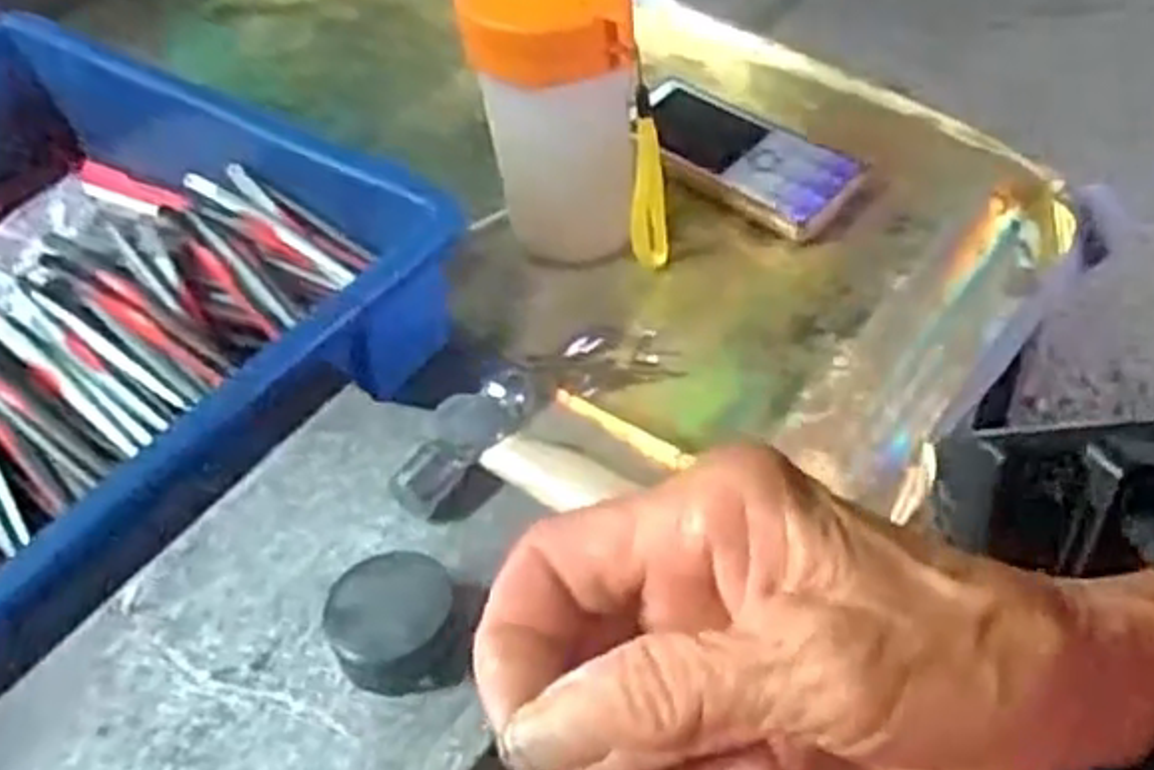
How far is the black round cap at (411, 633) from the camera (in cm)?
36.6
